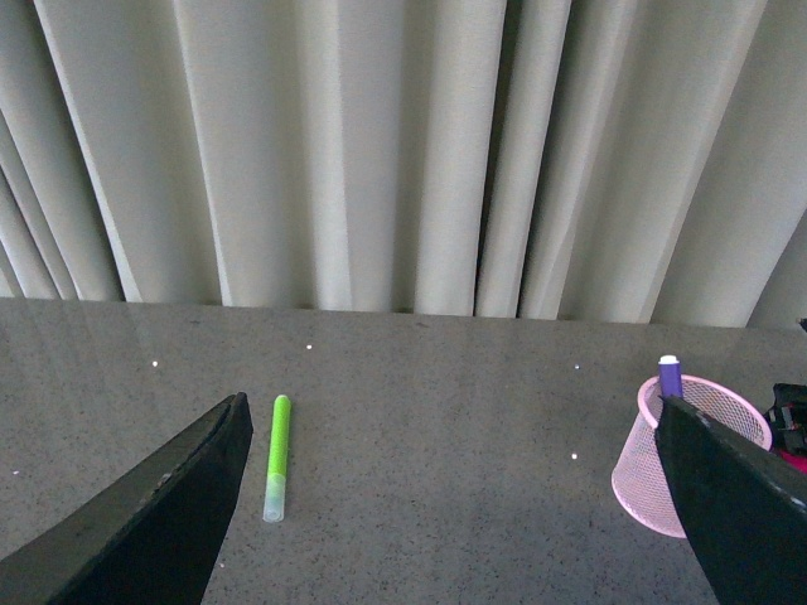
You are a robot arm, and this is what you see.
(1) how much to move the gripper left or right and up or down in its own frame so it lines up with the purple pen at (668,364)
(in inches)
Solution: Right 7.8in / down 6.4in.
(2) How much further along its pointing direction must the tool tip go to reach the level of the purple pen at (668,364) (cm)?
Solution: About 23.9cm.
